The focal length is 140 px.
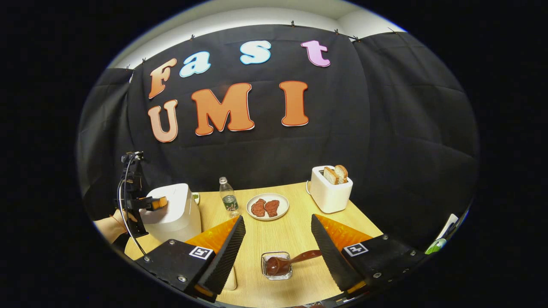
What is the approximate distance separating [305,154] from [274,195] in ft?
1.155

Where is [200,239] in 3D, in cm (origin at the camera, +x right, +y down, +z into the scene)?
(-6.2, 7.9, 8.2)

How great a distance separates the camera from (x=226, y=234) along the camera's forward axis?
9.9 centimetres

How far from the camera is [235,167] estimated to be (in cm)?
81.0

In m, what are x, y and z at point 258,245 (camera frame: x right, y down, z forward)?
(-0.057, 0.343, 0.375)

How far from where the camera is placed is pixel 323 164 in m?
0.869

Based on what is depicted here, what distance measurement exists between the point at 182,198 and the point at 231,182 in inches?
17.50

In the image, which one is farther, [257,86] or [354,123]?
[354,123]

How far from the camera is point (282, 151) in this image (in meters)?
0.811

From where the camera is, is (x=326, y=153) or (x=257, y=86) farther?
(x=326, y=153)

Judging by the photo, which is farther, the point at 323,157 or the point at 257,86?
the point at 323,157

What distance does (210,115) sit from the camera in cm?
67.5

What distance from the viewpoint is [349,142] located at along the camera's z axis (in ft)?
2.731

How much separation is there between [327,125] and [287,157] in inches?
13.44

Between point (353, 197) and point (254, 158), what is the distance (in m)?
0.874

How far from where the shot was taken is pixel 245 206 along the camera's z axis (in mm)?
619

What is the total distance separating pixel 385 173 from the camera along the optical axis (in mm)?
657

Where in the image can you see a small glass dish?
(287, 276)
